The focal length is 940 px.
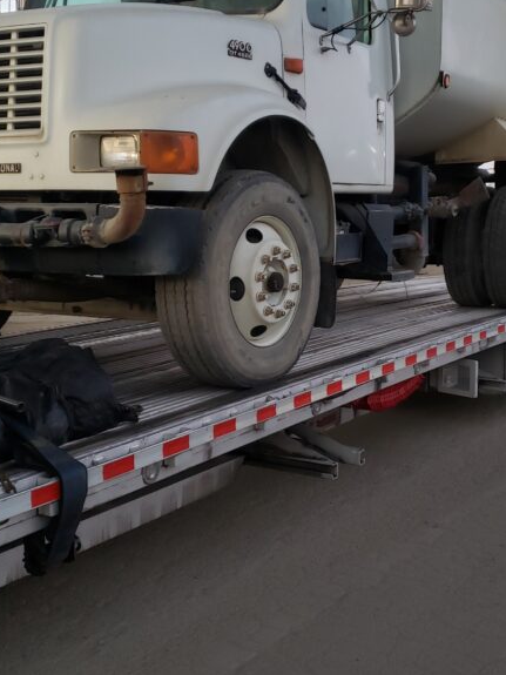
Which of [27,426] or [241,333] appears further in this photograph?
[241,333]

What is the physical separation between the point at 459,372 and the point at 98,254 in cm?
339

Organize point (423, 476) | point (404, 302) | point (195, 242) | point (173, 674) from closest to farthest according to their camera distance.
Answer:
point (173, 674) < point (195, 242) < point (423, 476) < point (404, 302)

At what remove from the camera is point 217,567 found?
4.22 meters

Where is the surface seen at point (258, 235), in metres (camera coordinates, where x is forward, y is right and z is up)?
(4.46, 0.03, 0.49)

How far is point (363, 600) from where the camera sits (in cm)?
387

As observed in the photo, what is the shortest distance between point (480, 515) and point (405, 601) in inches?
46.4

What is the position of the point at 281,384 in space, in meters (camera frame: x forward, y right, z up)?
(4.50, 0.13, -0.22)

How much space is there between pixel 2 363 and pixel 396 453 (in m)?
2.90

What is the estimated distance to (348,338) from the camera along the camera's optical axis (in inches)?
237

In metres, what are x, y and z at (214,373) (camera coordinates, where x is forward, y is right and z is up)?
(4.29, -0.17, -0.16)

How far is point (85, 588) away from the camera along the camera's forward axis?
4.00 metres

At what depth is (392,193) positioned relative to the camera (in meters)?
6.72

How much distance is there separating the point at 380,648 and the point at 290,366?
1.53m

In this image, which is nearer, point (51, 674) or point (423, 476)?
point (51, 674)

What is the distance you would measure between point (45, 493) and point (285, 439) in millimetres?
1753

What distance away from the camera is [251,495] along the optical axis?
5.21 metres

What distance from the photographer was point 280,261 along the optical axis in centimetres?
453

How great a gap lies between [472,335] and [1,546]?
3837mm

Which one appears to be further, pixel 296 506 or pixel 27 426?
pixel 296 506

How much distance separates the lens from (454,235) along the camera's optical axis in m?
7.87

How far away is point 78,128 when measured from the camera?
12.8 feet

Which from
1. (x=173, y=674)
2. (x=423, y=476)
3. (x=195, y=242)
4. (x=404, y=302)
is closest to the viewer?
(x=173, y=674)
